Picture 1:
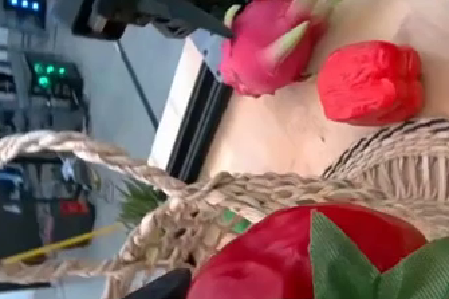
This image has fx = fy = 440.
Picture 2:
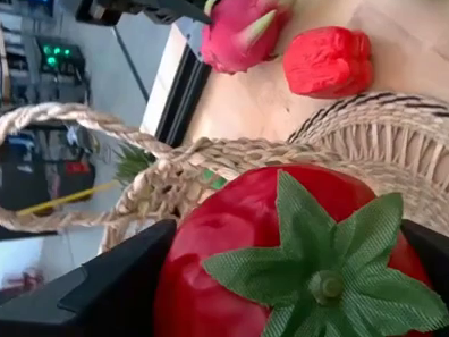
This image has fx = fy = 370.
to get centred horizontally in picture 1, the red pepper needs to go left.
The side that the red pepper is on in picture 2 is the right.
